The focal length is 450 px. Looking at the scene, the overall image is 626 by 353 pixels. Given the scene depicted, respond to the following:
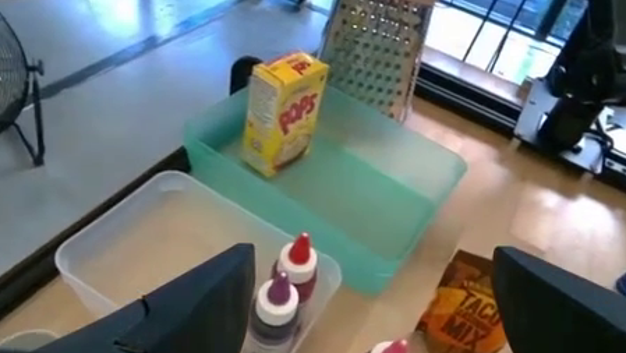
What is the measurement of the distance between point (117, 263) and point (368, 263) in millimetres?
221

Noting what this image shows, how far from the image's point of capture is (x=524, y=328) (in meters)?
0.089

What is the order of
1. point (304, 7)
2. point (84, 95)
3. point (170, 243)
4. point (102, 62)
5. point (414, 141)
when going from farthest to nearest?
1. point (304, 7)
2. point (102, 62)
3. point (84, 95)
4. point (414, 141)
5. point (170, 243)

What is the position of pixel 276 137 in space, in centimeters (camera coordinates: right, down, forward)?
(-3.7, -4.0, 47.1)

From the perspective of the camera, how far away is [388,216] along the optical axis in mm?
499

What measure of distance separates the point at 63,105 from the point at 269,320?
1816 mm

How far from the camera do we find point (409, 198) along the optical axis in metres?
0.525

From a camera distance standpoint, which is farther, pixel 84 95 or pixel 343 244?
pixel 84 95

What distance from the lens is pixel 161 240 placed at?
426mm

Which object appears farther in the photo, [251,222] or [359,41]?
[359,41]

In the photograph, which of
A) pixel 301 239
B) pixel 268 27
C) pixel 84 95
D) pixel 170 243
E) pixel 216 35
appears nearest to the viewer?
pixel 301 239

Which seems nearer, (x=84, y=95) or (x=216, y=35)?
(x=84, y=95)

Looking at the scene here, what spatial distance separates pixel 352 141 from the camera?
1.844ft

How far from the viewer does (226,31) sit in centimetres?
244.1

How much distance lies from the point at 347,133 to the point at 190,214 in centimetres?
21.8

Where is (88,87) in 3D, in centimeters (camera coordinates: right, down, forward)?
(-92.9, -36.9, 190.6)

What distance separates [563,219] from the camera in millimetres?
544

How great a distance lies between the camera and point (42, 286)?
14.72 inches

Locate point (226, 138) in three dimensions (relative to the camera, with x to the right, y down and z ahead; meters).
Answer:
(-0.098, -0.043, 0.521)

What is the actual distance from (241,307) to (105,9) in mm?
2673

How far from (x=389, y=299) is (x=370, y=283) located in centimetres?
3.1

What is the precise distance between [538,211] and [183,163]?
42.9cm

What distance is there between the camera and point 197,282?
8.3 centimetres
